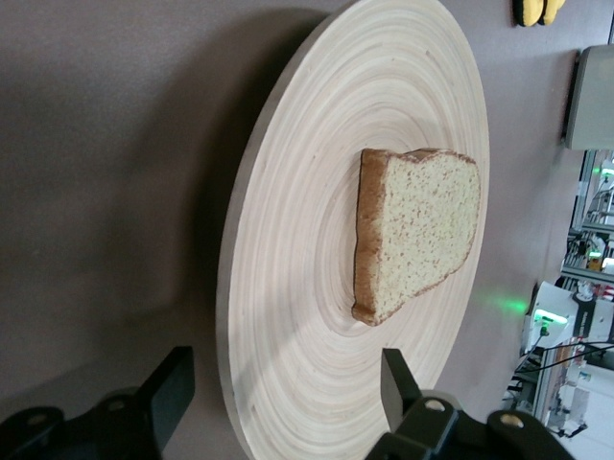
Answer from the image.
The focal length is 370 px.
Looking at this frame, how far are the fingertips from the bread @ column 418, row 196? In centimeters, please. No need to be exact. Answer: 15cm.
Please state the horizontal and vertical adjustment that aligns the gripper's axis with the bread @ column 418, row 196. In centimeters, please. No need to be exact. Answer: 9cm right, 8cm up.
